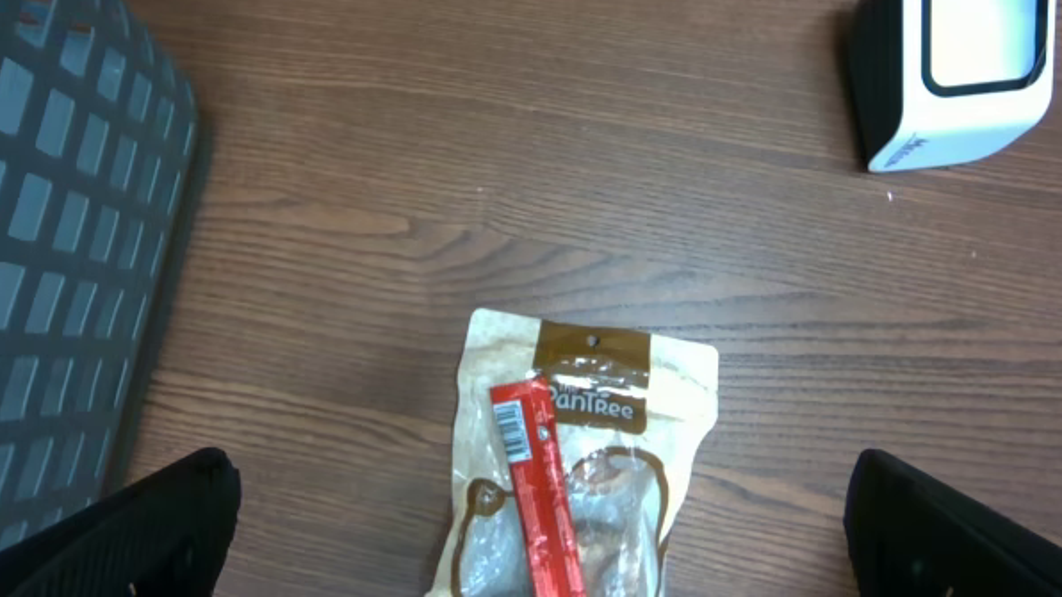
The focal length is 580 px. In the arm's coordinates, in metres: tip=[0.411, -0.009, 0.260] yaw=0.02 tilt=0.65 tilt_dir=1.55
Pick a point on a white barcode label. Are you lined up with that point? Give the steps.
White barcode label: at (506, 410)
Spot straight below the gripper: (519, 420)
Error right in the picture ≈ -0.007 m
Error up in the picture ≈ 0.005 m
Picture right, in the arm's axes = (cos(yaw), sin(yaw)) = (cos(0.02), sin(0.02)) = (1.000, 0.020)
Picture up, in the arm's axes = (-sin(yaw), cos(yaw)) = (-0.020, 1.000)
Move = error right × picture right + error up × picture up = -0.007 × (1.000, 0.020) + 0.005 × (-0.020, 1.000) = (-0.007, 0.005) m
New position = tip + move = (0.411, -0.009) + (-0.007, 0.005) = (0.404, -0.004) m
Length of the move = √((-0.007)² + 0.005²) = 0.009 m
Lined up (within 0.02 m)? 0.009 < 0.02, so yes
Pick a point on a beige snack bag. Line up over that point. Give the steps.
Beige snack bag: at (633, 380)
Spot straight below the gripper: (519, 420)
Error right in the picture ≈ 0.067 m
Error up in the picture ≈ 0.024 m
Picture right, in the arm's axes = (cos(yaw), sin(yaw)) = (cos(0.02), sin(0.02)) = (1.000, 0.020)
Picture up, in the arm's axes = (-sin(yaw), cos(yaw)) = (-0.020, 1.000)
Move = error right × picture right + error up × picture up = 0.067 × (1.000, 0.020) + 0.024 × (-0.020, 1.000) = (0.067, 0.025) m
New position = tip + move = (0.411, -0.009) + (0.067, 0.025) = (0.478, 0.016) m
Length of the move = √(0.067² + 0.025²) = 0.072 m
Lined up before the move (within 0.02 m)? 0.072 ≥ 0.02, so no
